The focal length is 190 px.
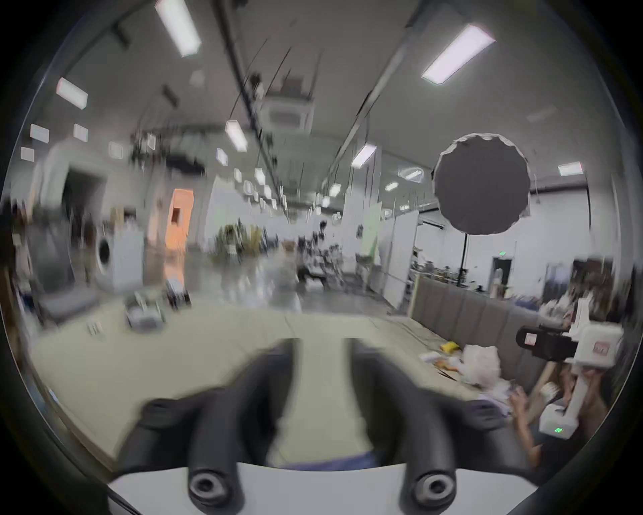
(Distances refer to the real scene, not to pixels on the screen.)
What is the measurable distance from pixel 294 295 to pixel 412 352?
8.870ft

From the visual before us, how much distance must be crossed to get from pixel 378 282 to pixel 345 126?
5.043 metres

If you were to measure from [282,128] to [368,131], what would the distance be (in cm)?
357.2

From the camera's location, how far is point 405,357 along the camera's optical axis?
80.3 centimetres

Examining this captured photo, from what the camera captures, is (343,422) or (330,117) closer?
(343,422)

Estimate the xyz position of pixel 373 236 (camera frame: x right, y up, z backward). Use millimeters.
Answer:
(1197, 490, -4311)

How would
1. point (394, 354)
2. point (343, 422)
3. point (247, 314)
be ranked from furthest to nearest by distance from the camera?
point (247, 314) > point (394, 354) > point (343, 422)

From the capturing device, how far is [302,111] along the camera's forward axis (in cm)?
269.2

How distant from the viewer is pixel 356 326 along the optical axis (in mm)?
1160

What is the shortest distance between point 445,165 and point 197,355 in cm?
173.0

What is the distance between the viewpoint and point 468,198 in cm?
108.8

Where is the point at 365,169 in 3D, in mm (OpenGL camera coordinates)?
(1615, 3249, -6389)

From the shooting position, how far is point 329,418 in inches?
16.36

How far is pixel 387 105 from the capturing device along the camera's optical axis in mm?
3923

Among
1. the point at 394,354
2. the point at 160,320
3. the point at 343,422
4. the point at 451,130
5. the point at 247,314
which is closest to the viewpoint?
the point at 343,422

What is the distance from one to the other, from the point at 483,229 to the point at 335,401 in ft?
5.142

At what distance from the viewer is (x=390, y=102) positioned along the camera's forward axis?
3760 millimetres

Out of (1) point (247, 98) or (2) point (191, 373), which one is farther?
(1) point (247, 98)

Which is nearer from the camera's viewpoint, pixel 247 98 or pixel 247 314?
pixel 247 314

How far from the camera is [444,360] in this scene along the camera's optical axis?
0.751 m

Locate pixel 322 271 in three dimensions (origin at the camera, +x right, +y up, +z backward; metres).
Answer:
(0.010, -0.314, -4.514)

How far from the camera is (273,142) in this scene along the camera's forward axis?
6649 millimetres

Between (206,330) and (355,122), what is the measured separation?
5275 millimetres
